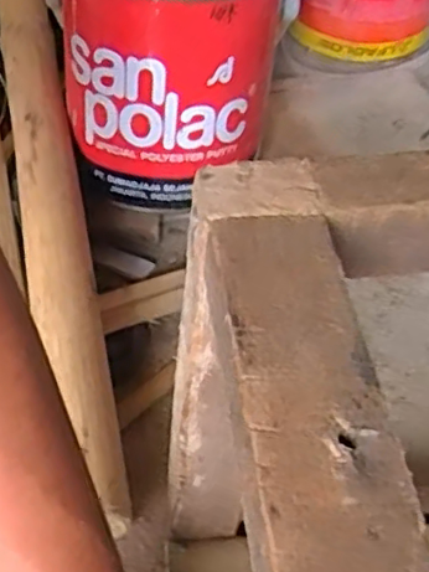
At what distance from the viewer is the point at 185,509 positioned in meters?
0.35

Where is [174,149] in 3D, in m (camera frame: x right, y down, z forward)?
(-0.028, -0.094, 0.518)

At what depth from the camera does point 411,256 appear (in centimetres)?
22.7

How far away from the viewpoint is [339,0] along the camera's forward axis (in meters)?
0.73

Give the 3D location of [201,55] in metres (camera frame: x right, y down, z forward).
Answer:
(-0.009, -0.147, 0.485)

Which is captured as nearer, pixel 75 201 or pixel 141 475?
pixel 141 475

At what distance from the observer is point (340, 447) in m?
0.16

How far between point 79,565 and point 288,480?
130 mm

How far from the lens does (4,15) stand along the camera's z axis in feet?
2.02

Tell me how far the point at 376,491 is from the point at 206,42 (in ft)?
1.26

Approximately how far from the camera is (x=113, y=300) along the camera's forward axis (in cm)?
50.4

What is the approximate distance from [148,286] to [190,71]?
145 millimetres

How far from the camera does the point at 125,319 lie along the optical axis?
1.639 feet

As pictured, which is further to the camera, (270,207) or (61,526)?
(61,526)

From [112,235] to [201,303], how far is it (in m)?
0.32

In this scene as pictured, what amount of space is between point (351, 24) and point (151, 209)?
12.92 inches

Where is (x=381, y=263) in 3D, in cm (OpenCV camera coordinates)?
(5.0, -0.7, 23.0)

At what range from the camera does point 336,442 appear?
0.520ft

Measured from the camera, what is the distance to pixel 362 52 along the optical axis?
75.8cm

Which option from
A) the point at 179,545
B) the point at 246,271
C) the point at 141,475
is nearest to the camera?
the point at 246,271

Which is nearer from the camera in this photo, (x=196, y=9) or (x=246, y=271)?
(x=246, y=271)

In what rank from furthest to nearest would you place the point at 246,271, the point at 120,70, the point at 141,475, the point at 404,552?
1. the point at 120,70
2. the point at 141,475
3. the point at 246,271
4. the point at 404,552

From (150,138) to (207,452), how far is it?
0.27 metres
